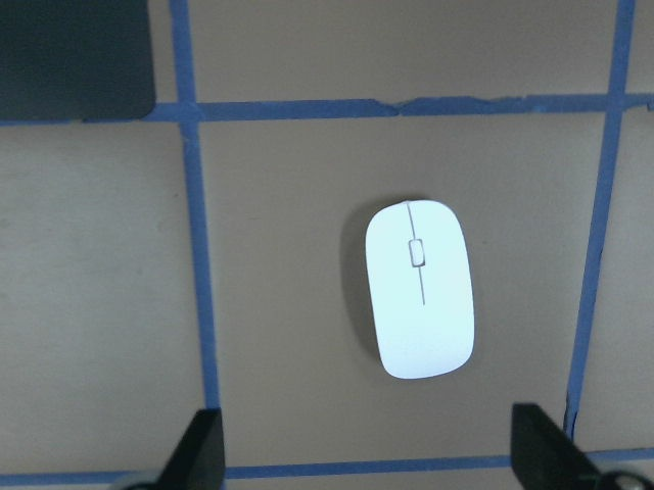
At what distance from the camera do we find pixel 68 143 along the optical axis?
0.264m

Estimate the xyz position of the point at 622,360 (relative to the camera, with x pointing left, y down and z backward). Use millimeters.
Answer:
(-195, 77, -314)

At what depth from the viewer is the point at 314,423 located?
0.319 metres

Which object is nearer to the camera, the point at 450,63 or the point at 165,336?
the point at 450,63

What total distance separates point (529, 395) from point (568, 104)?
0.615ft

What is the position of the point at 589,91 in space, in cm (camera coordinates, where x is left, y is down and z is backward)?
(-14.6, -8.6, -26.5)

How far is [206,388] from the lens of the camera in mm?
309

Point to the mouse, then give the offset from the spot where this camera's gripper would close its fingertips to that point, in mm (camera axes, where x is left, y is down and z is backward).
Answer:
(420, 289), offset (-42, -31, -120)

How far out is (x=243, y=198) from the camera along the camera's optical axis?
0.276m

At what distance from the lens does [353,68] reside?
25.8 cm

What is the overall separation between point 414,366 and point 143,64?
0.233 meters

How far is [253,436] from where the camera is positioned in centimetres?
32.0

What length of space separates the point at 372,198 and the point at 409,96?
0.197ft

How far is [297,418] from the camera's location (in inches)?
12.50

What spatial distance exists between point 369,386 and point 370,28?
0.217 meters

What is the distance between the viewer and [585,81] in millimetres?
264

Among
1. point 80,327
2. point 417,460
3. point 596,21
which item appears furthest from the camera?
point 417,460
